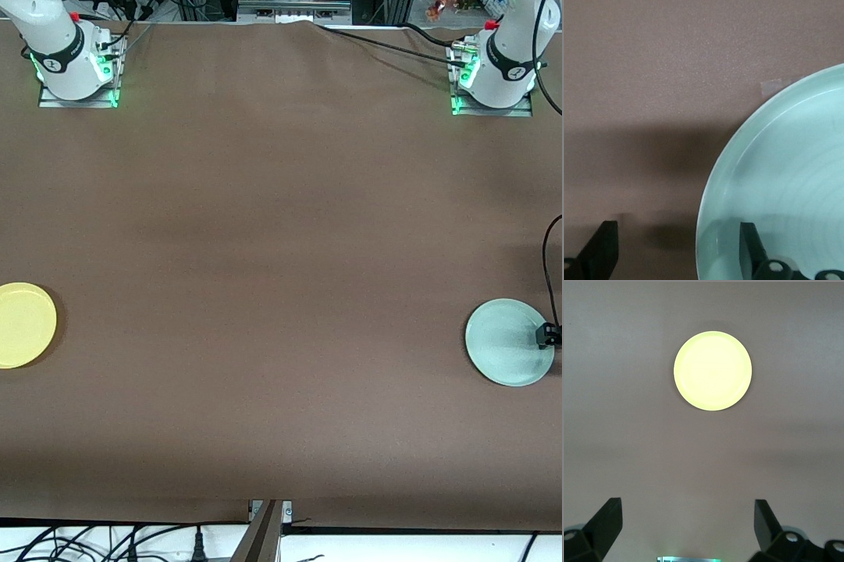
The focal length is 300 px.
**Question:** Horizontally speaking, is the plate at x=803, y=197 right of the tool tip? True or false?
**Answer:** True

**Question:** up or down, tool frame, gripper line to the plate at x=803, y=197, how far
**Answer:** Up by 0.9in

